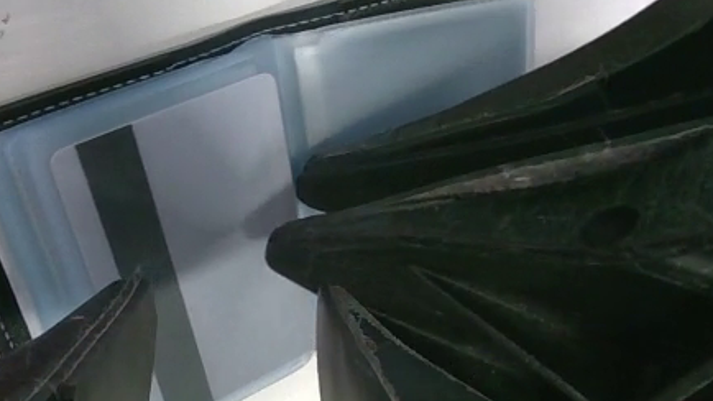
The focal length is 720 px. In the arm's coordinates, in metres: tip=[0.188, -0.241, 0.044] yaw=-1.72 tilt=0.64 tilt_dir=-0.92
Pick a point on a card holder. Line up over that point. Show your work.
Card holder: at (120, 175)
Where the gripper would land: (183, 241)
Error right in the image ≈ -0.014 m
Error up in the image ≈ 0.020 m
Image right, in the arm's axes = (cos(yaw), sin(yaw)) = (cos(-1.72), sin(-1.72)) = (-0.149, -0.989)
Image up, in the arm's axes = (-sin(yaw), cos(yaw)) = (0.989, -0.149)
Move = error right · image right + error up · image up = -0.014 · (-0.149, -0.989) + 0.020 · (0.989, -0.149) = (0.022, 0.011) m
Target = tip + move = (0.188, -0.241) + (0.022, 0.011) = (0.210, -0.230) m
Distance to move = √(0.022² + 0.011²) = 0.025 m
Already lined up (within 0.02 m)? 0.025 ≥ 0.02, so no
